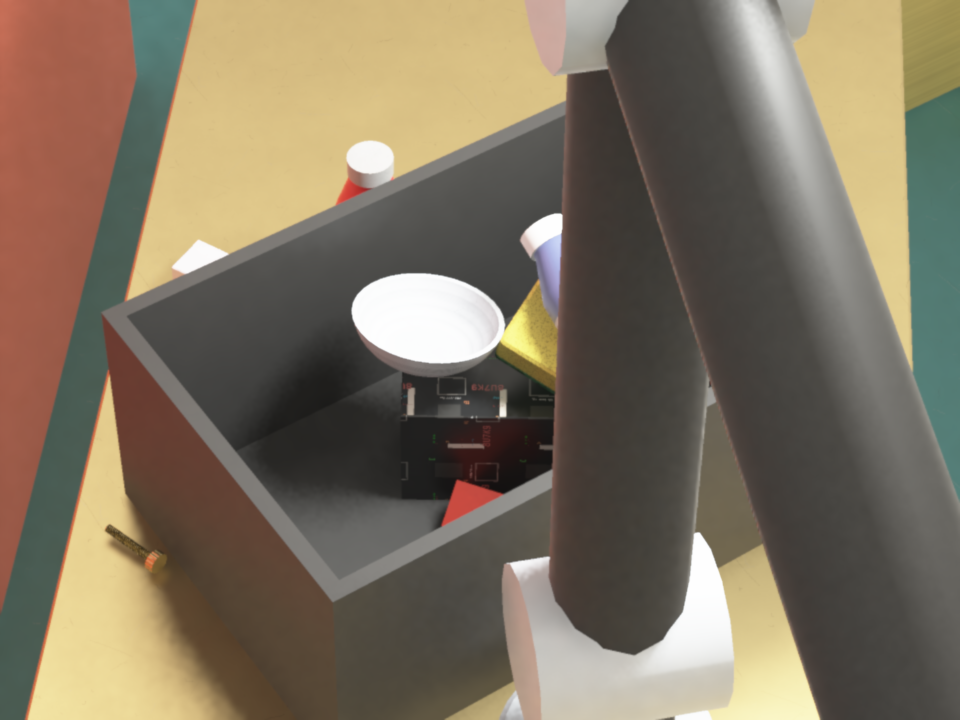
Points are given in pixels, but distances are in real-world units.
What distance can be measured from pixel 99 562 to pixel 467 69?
1.710 feet

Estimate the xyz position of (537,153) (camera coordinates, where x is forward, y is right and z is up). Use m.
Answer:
(1.756, 0.037, 0.133)

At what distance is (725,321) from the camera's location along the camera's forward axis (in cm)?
106.1

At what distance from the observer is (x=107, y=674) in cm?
165.5

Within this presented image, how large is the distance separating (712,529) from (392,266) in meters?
0.266

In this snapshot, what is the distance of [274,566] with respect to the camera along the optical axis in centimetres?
154.4

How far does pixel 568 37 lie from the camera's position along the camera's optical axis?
113.0 cm

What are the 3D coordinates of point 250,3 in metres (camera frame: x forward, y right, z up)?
(2.077, -0.175, 0.272)

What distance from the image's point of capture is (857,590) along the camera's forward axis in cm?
99.8

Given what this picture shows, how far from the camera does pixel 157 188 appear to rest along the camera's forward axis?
194.0 centimetres

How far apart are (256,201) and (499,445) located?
0.329 metres

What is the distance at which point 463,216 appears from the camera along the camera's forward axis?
69.01 inches

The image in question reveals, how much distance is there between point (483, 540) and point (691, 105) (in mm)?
490

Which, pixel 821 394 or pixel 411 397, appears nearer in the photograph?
pixel 821 394

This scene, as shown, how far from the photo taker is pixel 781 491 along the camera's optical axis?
102.8 centimetres

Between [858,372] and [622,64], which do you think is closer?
[858,372]

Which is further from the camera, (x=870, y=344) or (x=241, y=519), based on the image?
(x=241, y=519)
